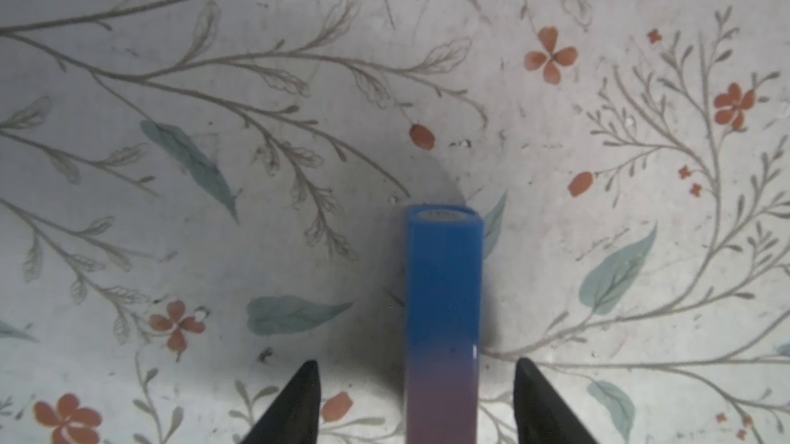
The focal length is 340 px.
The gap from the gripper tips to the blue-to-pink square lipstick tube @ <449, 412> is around 1.4 cm.
